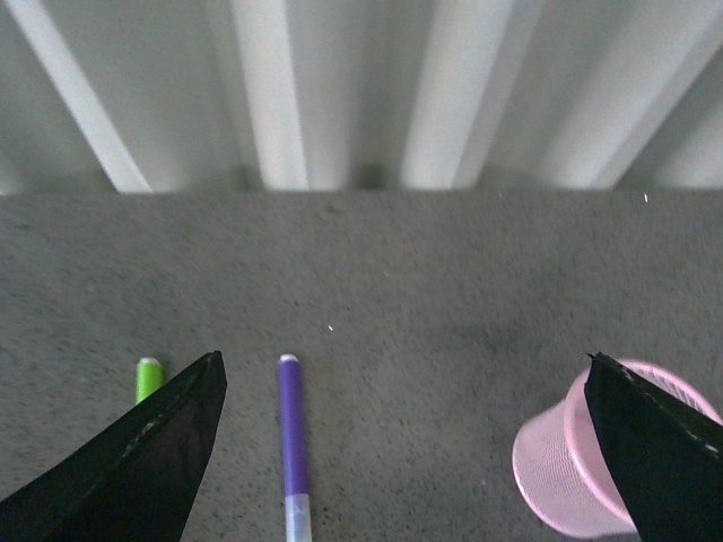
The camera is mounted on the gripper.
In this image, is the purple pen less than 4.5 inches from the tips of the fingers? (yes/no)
No
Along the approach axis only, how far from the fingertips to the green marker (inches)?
6.9 inches
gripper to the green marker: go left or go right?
Left
